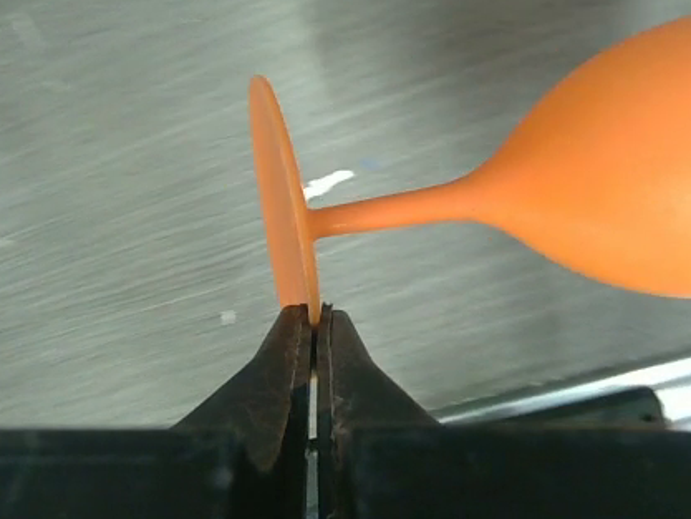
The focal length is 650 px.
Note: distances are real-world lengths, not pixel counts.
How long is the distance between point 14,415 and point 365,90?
0.952ft

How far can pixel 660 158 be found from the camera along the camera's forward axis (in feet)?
0.47

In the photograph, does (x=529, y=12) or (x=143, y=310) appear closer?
(x=529, y=12)

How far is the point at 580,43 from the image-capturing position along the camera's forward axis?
0.28 metres

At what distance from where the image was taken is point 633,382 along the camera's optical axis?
14.41 inches

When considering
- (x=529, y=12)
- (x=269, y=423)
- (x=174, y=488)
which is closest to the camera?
(x=174, y=488)

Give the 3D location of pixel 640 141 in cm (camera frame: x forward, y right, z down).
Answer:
(14.4, 6.5, -2.6)

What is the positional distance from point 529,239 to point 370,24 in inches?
6.08

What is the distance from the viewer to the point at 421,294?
0.34 m

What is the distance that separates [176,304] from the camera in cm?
35.1

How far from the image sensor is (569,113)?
0.16 meters

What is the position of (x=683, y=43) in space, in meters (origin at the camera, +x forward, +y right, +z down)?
(0.147, 0.076, -0.048)

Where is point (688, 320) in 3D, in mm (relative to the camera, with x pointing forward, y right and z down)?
(347, 180, 32)

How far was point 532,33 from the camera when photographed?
281 millimetres

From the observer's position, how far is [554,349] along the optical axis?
1.173ft

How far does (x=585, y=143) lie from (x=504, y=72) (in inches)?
5.92

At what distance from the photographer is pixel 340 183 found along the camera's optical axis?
315 millimetres

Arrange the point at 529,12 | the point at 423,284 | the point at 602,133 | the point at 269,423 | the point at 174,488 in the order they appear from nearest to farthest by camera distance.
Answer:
the point at 174,488, the point at 269,423, the point at 602,133, the point at 529,12, the point at 423,284

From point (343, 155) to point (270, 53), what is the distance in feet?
0.19

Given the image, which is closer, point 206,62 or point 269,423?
point 269,423

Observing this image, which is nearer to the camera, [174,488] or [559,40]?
[174,488]

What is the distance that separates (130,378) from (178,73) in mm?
182

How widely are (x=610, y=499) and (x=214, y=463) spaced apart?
0.069ft
